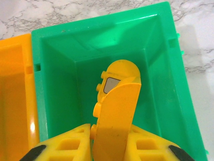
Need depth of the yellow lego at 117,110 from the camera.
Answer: Approx. 2.9 inches.
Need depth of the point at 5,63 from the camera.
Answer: Approx. 6.1 inches.
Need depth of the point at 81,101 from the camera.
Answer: Approx. 7.1 inches.
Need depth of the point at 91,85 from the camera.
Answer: Approx. 7.2 inches.
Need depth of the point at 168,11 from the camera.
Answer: Approx. 4.0 inches.
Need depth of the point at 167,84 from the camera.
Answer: Approx. 4.3 inches.
